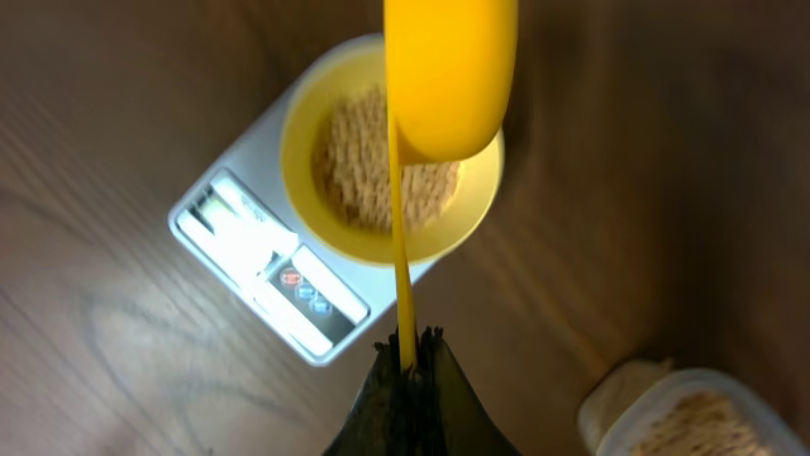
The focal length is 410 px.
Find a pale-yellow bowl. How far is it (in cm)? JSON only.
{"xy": [347, 71], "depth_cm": 22.4}
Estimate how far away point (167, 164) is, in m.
0.291
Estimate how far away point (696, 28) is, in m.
0.311
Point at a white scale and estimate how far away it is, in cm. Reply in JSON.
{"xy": [319, 295], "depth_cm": 28.9}
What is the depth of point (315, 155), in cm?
25.0
